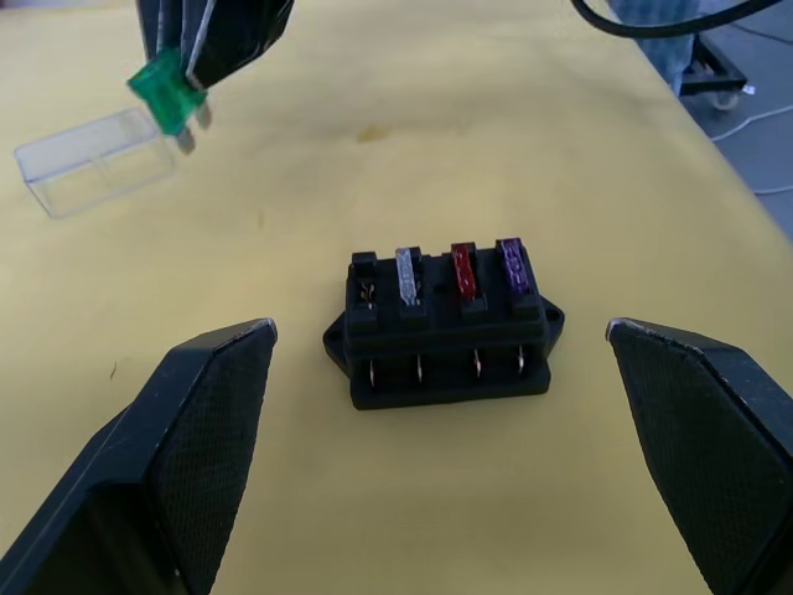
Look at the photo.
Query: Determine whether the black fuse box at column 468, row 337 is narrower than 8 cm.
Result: Yes
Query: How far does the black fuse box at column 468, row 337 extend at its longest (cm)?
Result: 7.8 cm
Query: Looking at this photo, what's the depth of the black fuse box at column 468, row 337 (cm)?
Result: 14.4 cm
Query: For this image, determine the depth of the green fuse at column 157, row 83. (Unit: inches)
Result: 4.8 in
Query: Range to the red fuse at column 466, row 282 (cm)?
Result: 14.1 cm
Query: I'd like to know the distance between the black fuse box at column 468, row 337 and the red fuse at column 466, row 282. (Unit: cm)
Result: 1.7 cm
